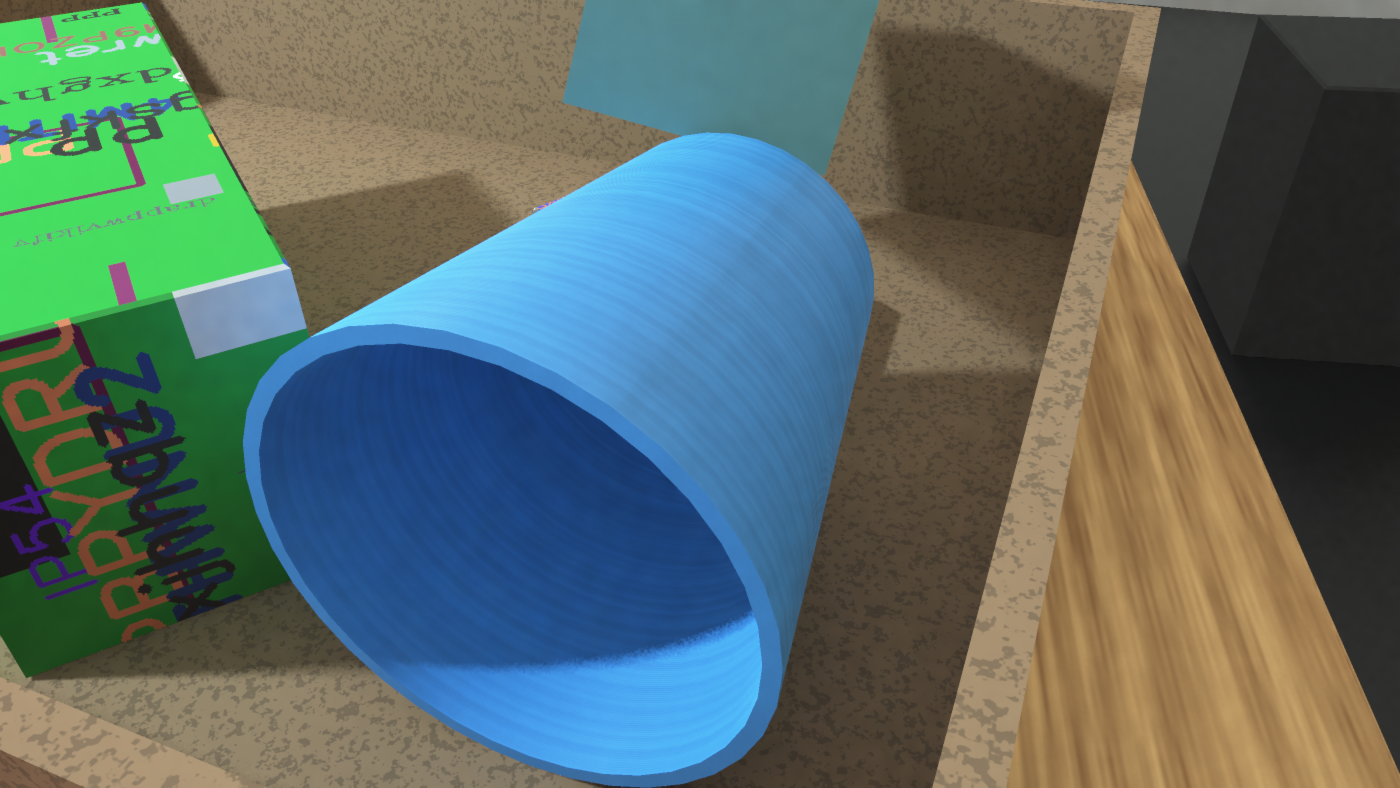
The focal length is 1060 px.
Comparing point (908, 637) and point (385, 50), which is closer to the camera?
point (908, 637)

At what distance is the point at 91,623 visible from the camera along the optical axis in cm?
20.6

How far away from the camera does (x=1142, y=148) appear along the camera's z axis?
240.3 cm

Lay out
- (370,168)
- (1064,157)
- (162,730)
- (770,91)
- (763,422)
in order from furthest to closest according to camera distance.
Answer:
1. (370,168)
2. (1064,157)
3. (770,91)
4. (162,730)
5. (763,422)

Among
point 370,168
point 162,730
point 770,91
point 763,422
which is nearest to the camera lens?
point 763,422

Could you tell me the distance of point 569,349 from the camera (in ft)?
0.447

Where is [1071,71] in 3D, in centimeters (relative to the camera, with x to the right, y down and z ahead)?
(10.9, -9.5, 31.4)

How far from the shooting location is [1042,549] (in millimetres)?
130

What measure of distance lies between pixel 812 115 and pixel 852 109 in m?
0.131

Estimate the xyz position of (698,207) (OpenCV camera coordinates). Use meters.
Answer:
(0.000, -0.032, 0.182)

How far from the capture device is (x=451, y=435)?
20.9 centimetres

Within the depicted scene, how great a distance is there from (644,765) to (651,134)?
0.837 ft

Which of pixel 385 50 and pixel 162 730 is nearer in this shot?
pixel 162 730

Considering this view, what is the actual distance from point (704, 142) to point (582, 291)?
2.97 inches

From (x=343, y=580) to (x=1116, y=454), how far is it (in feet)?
0.594

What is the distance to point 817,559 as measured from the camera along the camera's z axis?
0.751ft

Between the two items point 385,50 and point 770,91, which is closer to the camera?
point 770,91

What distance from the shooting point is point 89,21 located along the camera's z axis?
0.301 metres

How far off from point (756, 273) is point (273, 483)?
8.6 cm

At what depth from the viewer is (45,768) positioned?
0.350 feet

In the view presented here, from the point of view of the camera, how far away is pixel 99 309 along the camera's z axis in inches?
6.97

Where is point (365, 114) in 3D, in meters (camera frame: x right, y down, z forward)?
(-0.134, -0.112, 0.425)

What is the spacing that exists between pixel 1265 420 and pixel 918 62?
1.505m
